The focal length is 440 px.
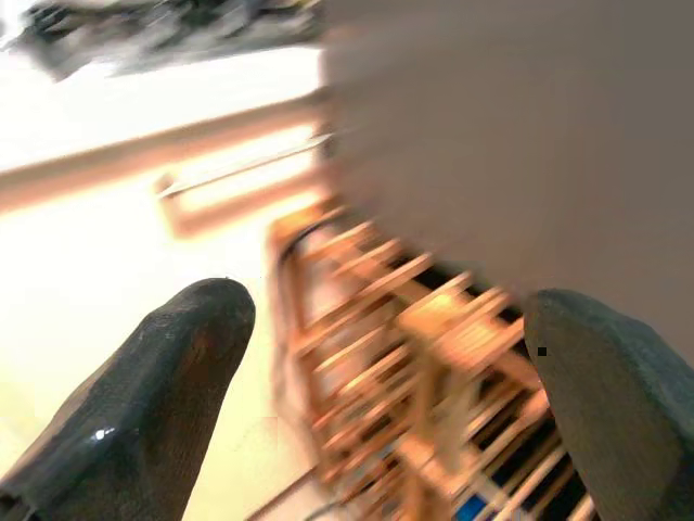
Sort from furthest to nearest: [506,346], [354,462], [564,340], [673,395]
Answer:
[354,462], [506,346], [564,340], [673,395]

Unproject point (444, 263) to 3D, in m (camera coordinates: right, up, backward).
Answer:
(0.080, -0.001, -0.386)

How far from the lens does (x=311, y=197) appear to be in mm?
493

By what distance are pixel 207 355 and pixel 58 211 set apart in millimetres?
330

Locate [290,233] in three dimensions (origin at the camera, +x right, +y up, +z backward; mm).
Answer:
(-66, 31, -474)

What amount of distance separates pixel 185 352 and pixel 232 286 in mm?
26

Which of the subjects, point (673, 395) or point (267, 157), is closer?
point (673, 395)

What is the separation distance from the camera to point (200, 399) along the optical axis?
0.246ft

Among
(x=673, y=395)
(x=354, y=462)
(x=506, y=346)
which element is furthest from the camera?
(x=354, y=462)

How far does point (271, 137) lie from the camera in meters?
0.42

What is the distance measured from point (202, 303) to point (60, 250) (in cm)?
33.8

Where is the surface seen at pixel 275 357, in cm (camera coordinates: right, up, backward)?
(-9.9, -12.4, -57.7)

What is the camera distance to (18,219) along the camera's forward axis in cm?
32.0

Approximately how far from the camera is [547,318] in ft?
0.31

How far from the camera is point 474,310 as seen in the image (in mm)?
361

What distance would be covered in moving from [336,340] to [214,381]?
0.54 m

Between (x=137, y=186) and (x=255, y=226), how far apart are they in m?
0.13

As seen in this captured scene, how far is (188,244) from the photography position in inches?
16.45

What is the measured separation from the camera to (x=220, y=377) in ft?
0.28

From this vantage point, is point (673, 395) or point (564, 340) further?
point (564, 340)

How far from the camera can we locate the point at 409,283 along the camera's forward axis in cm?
41.3

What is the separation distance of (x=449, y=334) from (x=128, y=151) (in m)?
0.29

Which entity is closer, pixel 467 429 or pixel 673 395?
pixel 673 395
